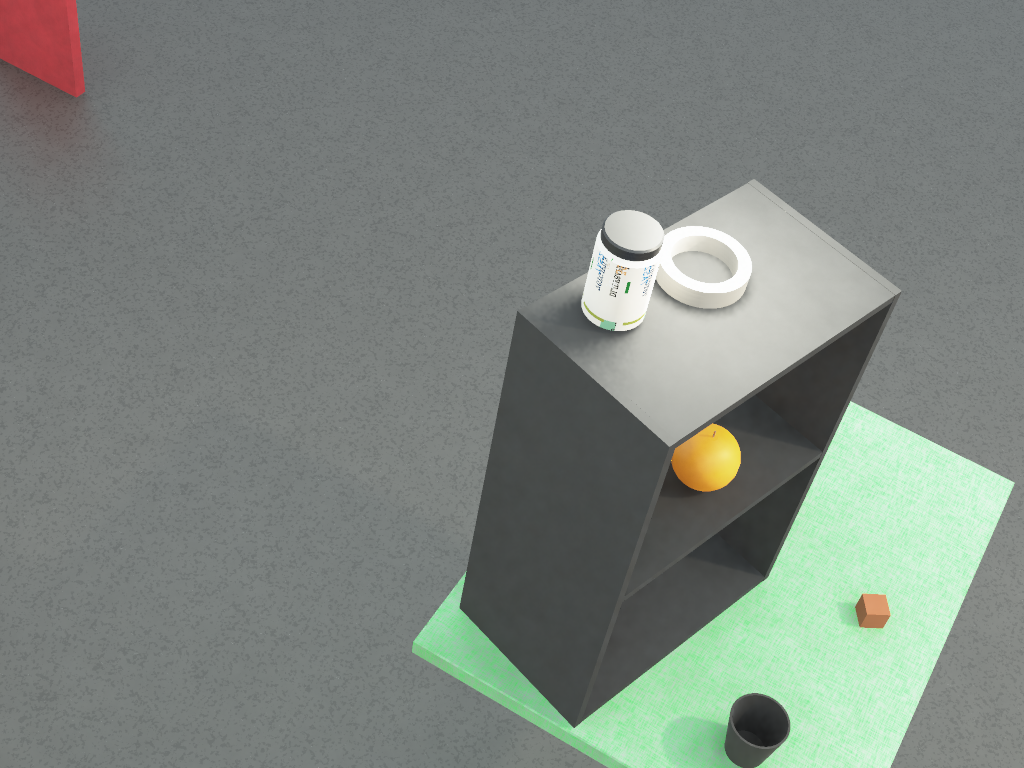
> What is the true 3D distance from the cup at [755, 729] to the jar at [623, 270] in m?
about 0.74 m
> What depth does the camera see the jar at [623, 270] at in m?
about 1.49 m
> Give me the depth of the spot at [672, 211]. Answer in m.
about 4.00 m
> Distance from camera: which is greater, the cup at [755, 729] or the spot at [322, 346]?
the spot at [322, 346]
